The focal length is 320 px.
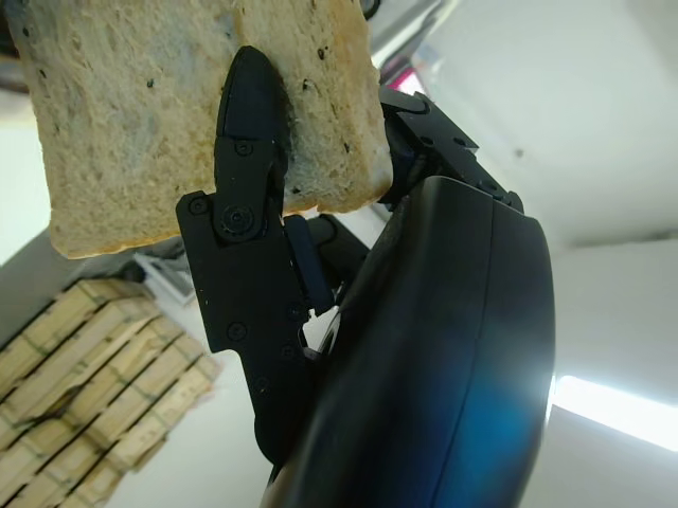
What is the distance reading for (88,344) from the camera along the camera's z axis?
6.424 feet

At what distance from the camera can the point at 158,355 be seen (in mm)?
2309

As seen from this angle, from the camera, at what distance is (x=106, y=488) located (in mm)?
1918

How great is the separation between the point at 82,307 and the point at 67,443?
877 millimetres

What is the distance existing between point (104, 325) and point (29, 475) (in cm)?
91.3

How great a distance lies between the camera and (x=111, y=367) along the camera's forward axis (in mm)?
2178

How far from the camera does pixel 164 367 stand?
2308 mm

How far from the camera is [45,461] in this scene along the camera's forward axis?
182.0 cm

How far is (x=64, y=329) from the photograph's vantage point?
192.6cm

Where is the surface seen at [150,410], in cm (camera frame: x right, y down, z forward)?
(-125.5, 112.1, 222.7)

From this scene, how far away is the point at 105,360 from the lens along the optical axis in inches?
83.28

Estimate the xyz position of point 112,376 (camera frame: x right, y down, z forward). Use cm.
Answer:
(-148.9, 86.4, 217.6)

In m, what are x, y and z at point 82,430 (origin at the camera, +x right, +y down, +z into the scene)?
(-1.648, 1.197, 2.085)

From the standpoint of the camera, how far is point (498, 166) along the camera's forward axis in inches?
88.22
